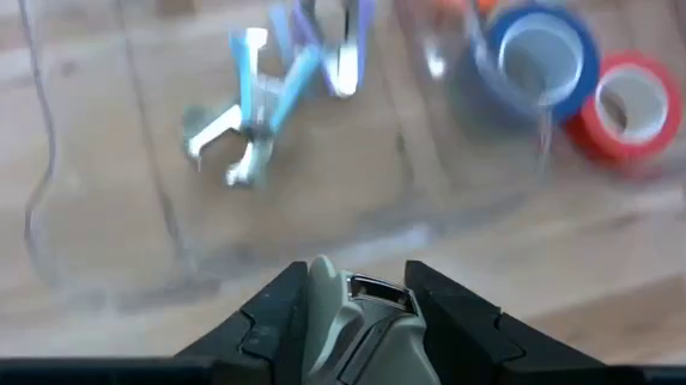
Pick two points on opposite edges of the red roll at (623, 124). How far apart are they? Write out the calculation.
True size ≈ 6.4 cm
Edges: (601, 162), (659, 64)
Size in pixels = √((659 − 601)² + (162 − 64)²) = 114 px
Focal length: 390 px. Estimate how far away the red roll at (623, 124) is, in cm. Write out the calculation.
Distance = focal length × true size / size in pixels = 390 × 6.4 / 114 = 21.9 cm
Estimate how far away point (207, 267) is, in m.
0.219
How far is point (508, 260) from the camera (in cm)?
23.2
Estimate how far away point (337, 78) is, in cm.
23.5
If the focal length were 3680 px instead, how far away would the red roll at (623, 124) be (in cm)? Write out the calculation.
Distance = focal length × true size / size in pixels = 3680 × 6.4 / 114 = 206.6 cm
